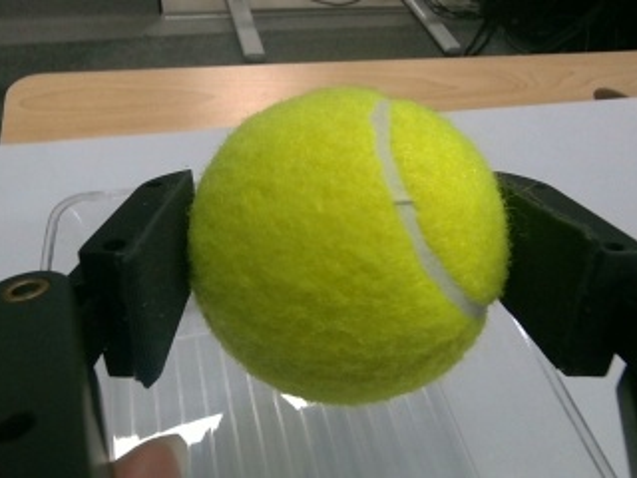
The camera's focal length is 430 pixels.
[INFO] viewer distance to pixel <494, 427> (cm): 20.8
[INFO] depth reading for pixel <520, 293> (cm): 9.3
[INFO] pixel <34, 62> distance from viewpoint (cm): 131.5
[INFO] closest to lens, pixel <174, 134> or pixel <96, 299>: pixel <96, 299>
